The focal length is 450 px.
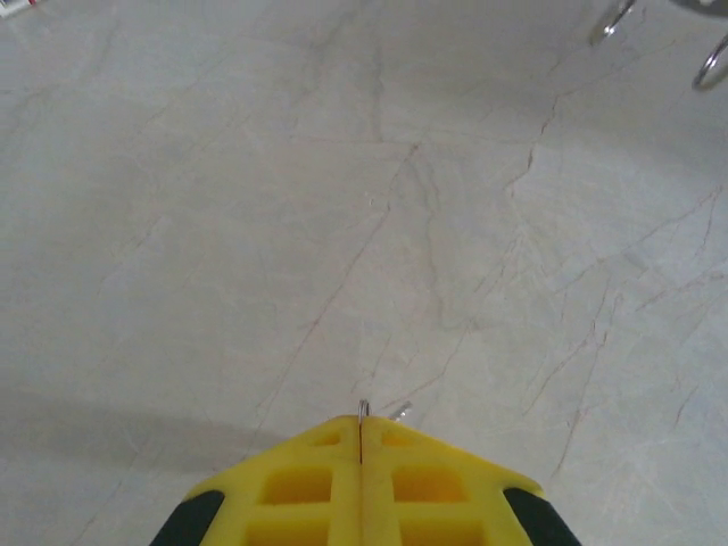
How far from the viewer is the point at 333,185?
19.8 cm

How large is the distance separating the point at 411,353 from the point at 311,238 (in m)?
0.062

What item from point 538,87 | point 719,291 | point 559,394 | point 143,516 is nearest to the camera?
point 143,516

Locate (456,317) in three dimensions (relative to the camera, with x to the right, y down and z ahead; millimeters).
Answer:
(38, 17, 174)

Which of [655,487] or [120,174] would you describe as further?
[120,174]

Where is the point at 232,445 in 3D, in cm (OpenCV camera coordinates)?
(-4.2, 5.8, 15.1)

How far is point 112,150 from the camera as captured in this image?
202 millimetres

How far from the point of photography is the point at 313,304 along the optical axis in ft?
0.570

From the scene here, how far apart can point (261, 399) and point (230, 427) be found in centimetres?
1.4

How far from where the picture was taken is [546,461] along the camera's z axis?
6.00 inches

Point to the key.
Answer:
[364,411]

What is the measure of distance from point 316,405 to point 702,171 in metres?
0.208

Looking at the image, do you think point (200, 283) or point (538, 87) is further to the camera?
point (538, 87)

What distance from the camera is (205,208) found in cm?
19.1

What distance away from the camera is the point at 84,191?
19.2 centimetres

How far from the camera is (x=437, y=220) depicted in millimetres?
192

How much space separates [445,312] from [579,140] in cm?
11.6

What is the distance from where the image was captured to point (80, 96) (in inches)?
8.46
